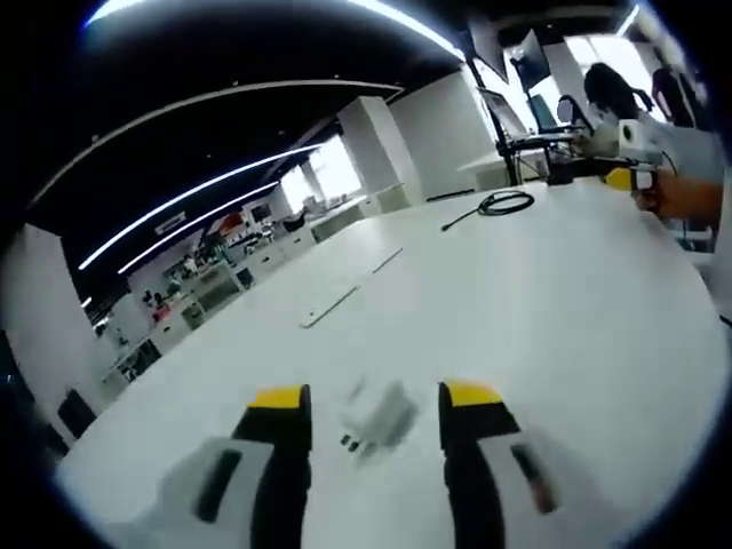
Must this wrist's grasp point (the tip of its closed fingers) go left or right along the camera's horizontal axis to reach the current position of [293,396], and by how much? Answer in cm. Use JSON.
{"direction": "left", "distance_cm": 2.9}

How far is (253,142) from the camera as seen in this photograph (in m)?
3.612

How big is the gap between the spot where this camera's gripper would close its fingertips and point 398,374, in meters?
0.108

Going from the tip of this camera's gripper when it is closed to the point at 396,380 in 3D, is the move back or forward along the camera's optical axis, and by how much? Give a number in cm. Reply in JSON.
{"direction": "forward", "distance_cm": 8.7}

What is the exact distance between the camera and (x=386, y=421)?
0.565 feet

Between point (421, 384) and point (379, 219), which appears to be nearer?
point (421, 384)

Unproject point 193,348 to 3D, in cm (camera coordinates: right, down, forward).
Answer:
(-52.8, 22.1, 55.0)

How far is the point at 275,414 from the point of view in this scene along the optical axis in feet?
0.247

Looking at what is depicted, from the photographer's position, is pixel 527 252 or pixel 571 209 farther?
pixel 571 209

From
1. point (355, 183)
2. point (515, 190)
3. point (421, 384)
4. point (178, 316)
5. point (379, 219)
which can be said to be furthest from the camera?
point (355, 183)

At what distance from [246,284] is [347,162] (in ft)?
13.932

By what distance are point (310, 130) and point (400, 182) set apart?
7.712 feet

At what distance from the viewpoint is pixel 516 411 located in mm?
127

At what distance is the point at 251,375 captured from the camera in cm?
31.4

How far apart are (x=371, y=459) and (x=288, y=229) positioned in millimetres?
3480

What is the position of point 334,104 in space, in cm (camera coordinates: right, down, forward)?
(-70.4, -326.0, 377.4)

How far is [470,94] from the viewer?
3507mm

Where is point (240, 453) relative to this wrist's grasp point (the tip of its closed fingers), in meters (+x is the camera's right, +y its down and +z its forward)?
(-0.038, 0.006, -0.073)

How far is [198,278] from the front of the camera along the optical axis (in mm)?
1588

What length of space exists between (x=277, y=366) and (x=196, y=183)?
4.984 metres

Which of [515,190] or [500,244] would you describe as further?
[515,190]

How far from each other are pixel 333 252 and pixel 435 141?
4908 millimetres

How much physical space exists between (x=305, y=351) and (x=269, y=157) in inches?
219.06

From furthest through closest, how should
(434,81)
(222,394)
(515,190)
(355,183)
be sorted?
(355,183) → (434,81) → (515,190) → (222,394)

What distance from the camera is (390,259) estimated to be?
52.7cm

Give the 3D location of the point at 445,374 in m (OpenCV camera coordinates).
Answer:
(0.066, 0.089, 0.193)

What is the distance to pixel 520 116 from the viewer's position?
293.7 centimetres
